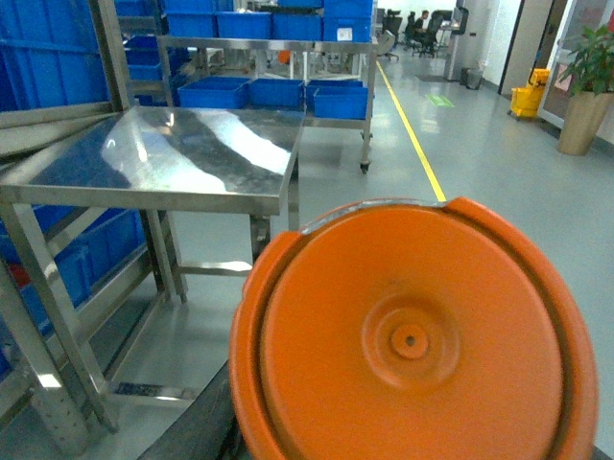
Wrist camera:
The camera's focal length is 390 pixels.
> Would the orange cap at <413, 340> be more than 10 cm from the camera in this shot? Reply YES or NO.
NO
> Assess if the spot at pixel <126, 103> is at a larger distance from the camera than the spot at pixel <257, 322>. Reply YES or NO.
YES
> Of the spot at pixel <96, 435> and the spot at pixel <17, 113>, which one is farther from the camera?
the spot at pixel <96, 435>
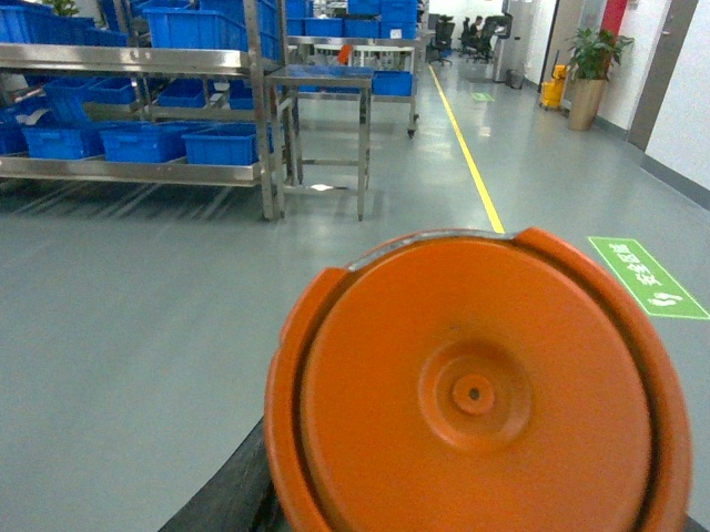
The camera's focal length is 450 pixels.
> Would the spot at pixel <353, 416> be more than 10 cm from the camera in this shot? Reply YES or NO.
NO
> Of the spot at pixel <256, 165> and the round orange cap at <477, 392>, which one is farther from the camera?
the spot at pixel <256, 165>
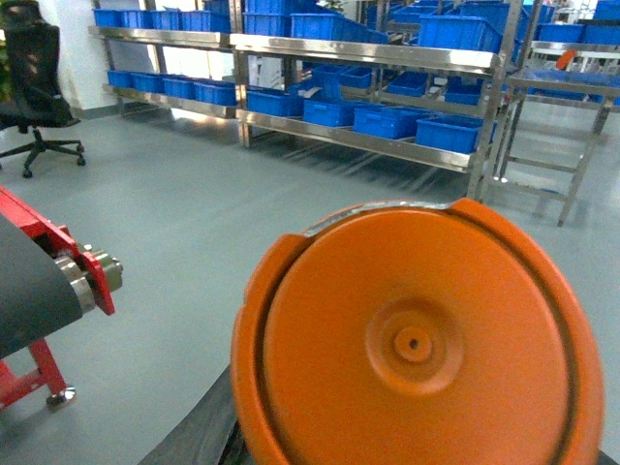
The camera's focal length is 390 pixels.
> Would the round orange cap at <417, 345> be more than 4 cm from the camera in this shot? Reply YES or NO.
YES
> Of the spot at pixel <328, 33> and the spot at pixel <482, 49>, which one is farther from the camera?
the spot at pixel <328, 33>
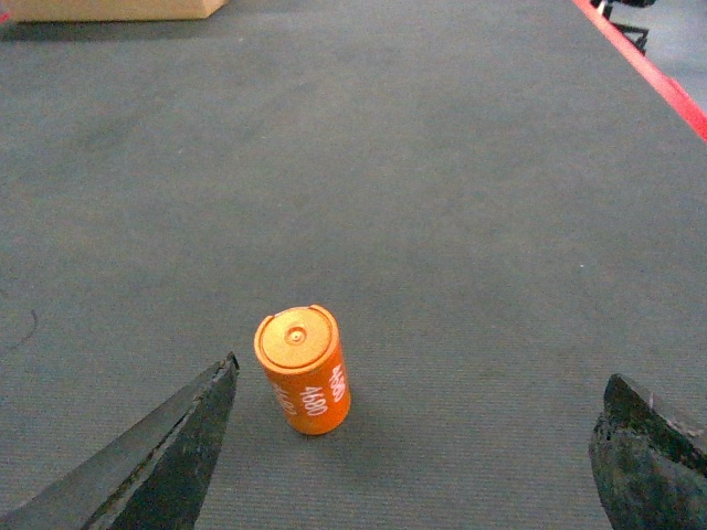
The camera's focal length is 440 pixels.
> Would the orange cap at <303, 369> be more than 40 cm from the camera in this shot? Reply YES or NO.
NO
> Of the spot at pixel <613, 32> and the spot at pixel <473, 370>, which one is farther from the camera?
the spot at pixel <613, 32>
